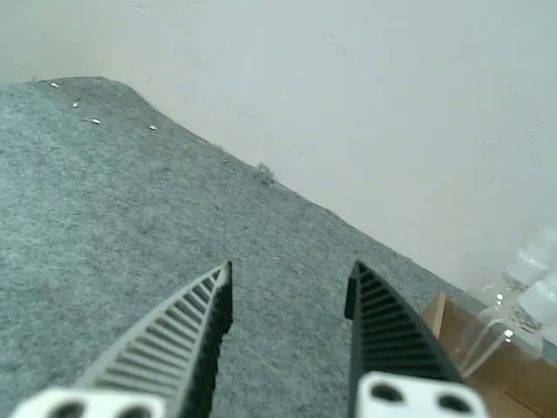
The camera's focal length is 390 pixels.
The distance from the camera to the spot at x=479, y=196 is 42.5 cm.
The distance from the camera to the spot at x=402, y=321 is 10.2 cm.
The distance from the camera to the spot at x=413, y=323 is 9.9 cm.
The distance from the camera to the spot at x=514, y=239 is 42.7 cm.
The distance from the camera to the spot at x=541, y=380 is 32.5 cm.
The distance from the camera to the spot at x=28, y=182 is 33.9 cm.
